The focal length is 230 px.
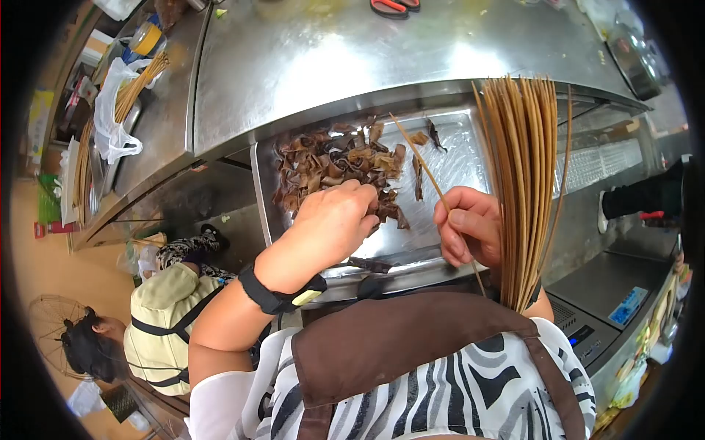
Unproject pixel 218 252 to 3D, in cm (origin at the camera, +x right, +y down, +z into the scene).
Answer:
(-70.5, 20.4, 100.4)

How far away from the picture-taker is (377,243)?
2.040ft

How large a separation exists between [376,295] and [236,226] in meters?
1.08

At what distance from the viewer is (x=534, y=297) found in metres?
0.21

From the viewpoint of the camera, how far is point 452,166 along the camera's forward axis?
327mm

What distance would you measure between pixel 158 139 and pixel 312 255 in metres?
0.36

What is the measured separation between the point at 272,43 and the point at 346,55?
0.13 meters

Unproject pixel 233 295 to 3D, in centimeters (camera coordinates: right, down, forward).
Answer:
(-13.3, 9.1, 21.0)

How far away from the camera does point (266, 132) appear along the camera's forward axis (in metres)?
0.33

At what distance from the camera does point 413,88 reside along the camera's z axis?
31.5cm

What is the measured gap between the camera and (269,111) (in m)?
0.27

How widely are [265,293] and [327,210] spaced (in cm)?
10.8

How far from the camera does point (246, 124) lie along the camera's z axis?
0.27m

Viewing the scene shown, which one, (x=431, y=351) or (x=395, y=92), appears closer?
(x=431, y=351)

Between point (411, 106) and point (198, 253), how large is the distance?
104.5 cm

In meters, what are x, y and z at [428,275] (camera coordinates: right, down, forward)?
(0.117, 0.100, 0.334)

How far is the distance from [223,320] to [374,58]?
14.60 inches

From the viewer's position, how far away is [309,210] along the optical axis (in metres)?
0.24

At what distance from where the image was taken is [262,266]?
8.58 inches
